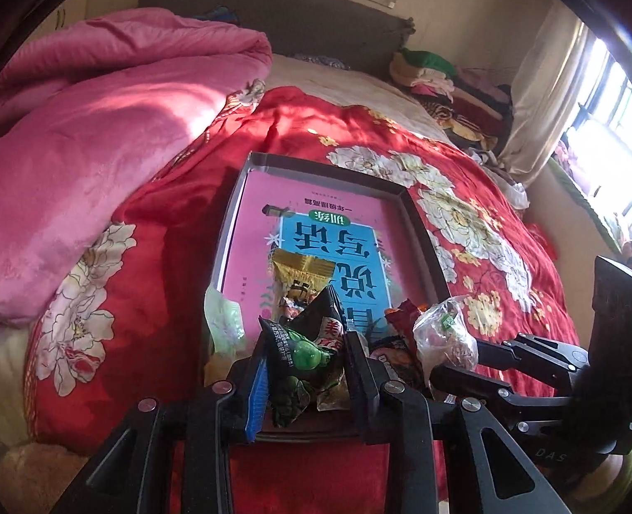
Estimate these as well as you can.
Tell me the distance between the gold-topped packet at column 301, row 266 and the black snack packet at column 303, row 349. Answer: 0.067 meters
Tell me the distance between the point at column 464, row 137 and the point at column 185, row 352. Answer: 1.904 meters
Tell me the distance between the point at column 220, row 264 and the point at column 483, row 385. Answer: 0.209 meters
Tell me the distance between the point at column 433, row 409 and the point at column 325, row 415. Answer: 0.121 meters
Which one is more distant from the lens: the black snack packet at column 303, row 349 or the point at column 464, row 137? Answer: The point at column 464, row 137
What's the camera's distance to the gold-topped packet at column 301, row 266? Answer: 0.162 meters
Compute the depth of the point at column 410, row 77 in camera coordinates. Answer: 1.340 meters
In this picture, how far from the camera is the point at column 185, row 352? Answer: 0.168 meters
